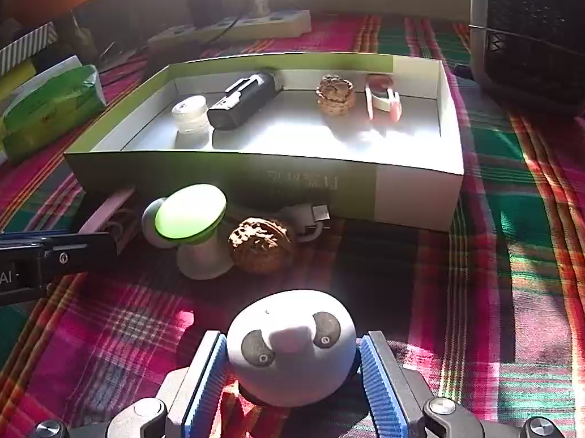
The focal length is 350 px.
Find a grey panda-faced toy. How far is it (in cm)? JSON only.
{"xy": [291, 343], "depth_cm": 10.6}
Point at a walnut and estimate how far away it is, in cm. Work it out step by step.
Position in the image: (263, 247)
Opposite edges: (228, 243), (296, 249)
Span in pixels = √((296 − 228)² + (249 − 243)²) = 68 px
True span ≈ 2.8 cm
Depth = focal length × true span ÷ span in pixels = 350 × 2.8 ÷ 68 = 14.4 cm
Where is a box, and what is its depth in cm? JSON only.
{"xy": [382, 170], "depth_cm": 13.9}
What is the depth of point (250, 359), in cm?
11.0
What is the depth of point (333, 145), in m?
0.21
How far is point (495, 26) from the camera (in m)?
0.19
